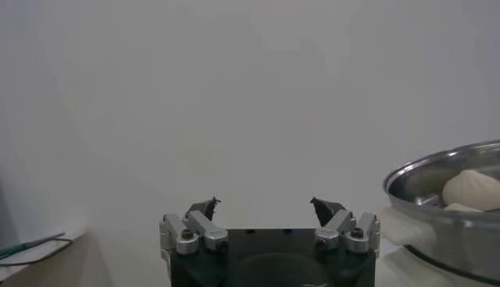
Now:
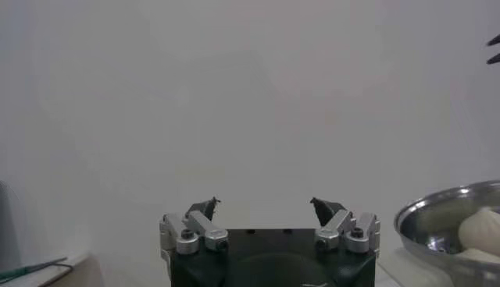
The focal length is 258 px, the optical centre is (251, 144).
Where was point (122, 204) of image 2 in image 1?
[116, 179]
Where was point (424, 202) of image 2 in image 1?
[412, 166]
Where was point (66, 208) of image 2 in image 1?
[59, 185]
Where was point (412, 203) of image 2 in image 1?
[401, 167]
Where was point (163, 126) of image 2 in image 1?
[154, 100]
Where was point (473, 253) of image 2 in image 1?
[455, 206]
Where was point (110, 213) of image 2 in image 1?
[105, 188]
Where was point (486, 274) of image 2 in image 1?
[466, 222]
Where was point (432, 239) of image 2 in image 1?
[419, 200]
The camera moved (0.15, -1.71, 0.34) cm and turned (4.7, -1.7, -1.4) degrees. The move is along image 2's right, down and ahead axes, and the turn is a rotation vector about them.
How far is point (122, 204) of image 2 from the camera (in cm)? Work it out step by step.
Same point in image 1: (116, 179)
Lens distortion: small
Without the rotation = (116, 179) rotated by (-4.7, 1.7, 1.4) degrees = (123, 197)
Shift in y = 197 - 204 = -7 px, too small to triangulate
Depth by eye ≈ 63.7 cm
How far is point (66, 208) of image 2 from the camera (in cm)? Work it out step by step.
Same point in image 1: (59, 185)
Lens distortion: small
Without the rotation = (59, 185) rotated by (-4.7, 1.7, 1.4) degrees = (67, 201)
Shift in y = 201 - 208 = -7 px, too small to triangulate
Depth by eye ≈ 64.2 cm
